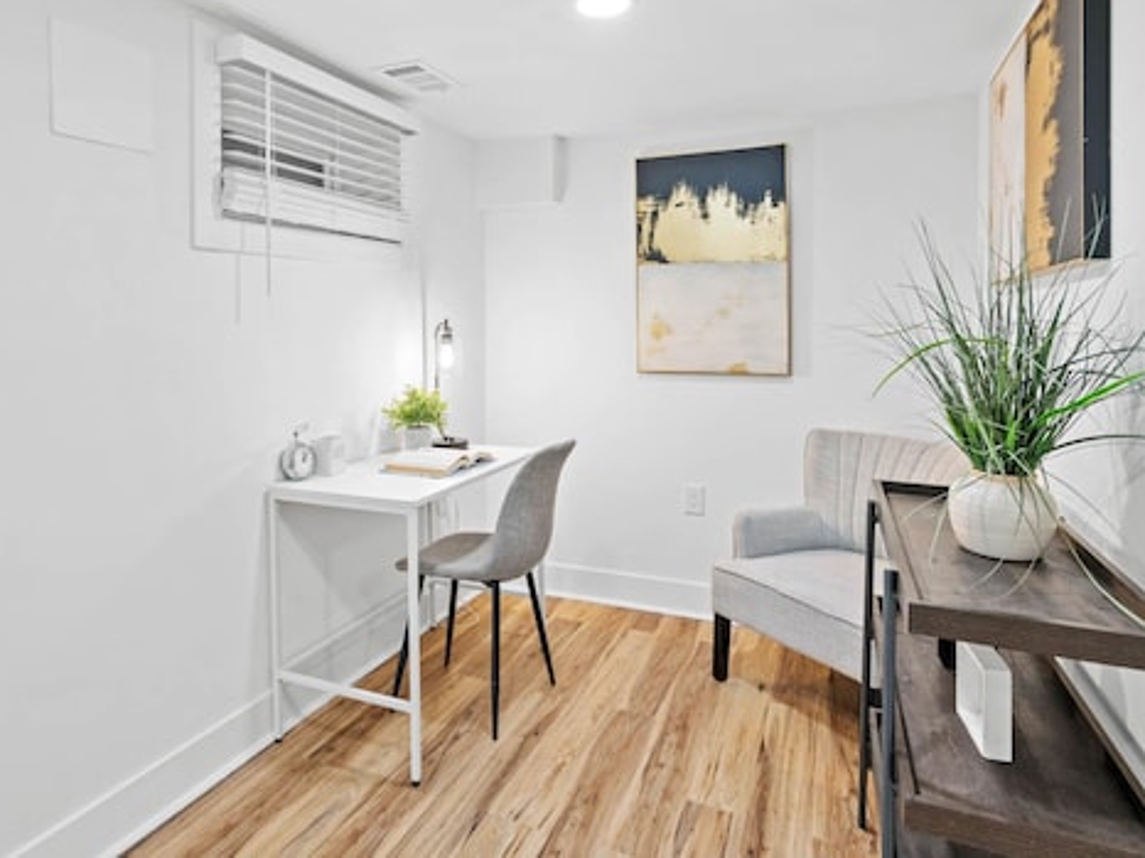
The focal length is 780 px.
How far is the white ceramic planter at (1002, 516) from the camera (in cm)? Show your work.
Edge pixels: (947, 516), (1058, 516)
True size ≈ 18.9 cm
Size in pixels = 1058 − 947 = 111 px
Distance = focal length × true size ÷ size in pixels = 780 × 18.9 ÷ 111 = 132.8 cm
